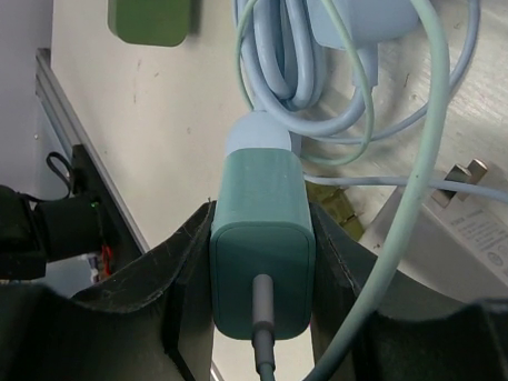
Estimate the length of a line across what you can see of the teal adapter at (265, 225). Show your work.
Real span ≈ 2.5 cm
Edges: (212, 225), (310, 225)
Span in the image = 310 - 212 = 98 px
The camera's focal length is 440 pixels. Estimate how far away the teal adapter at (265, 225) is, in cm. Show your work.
Distance from the camera = focal length × real span / span in the image = 440 × 2.5 / 98 = 11.2 cm
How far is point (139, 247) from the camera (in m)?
0.42
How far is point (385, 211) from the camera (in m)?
0.17
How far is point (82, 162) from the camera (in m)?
0.50
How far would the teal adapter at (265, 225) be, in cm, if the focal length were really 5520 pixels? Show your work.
Distance from the camera = focal length × real span / span in the image = 5520 × 2.5 / 98 = 140.8 cm
